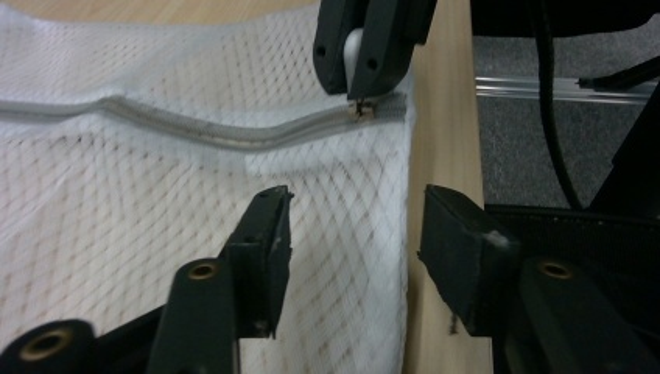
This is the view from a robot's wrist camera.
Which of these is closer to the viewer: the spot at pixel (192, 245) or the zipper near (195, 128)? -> The spot at pixel (192, 245)
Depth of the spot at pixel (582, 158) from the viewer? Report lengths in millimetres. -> Roughly 900 mm
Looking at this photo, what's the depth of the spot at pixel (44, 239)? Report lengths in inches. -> Roughly 5.1 in
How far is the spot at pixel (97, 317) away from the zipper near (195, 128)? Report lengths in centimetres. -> Roughly 8.5 cm
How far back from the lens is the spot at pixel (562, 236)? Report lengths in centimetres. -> Roughly 25.1 cm
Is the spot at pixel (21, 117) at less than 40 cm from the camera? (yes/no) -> Yes
